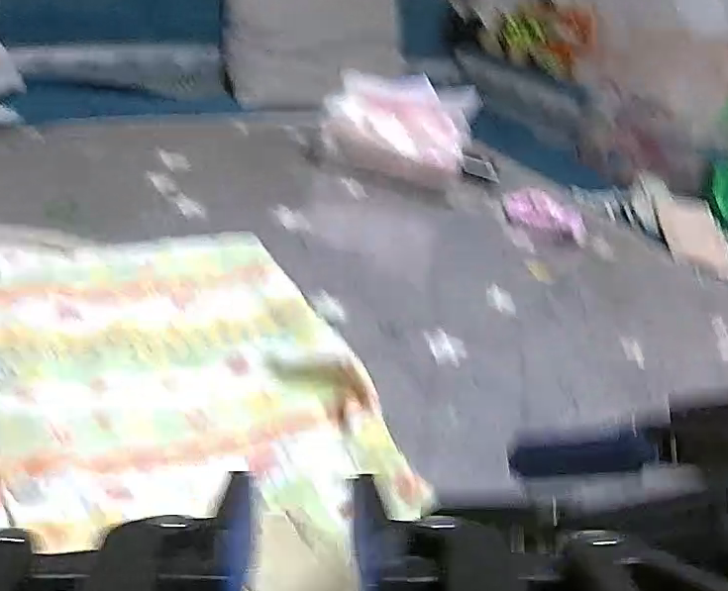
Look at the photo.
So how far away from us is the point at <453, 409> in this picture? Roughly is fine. 14 inches
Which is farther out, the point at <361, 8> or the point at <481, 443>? the point at <361, 8>
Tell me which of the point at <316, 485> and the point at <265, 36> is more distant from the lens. the point at <265, 36>
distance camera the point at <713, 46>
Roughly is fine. 75 inches
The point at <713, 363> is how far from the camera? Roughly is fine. 19 inches
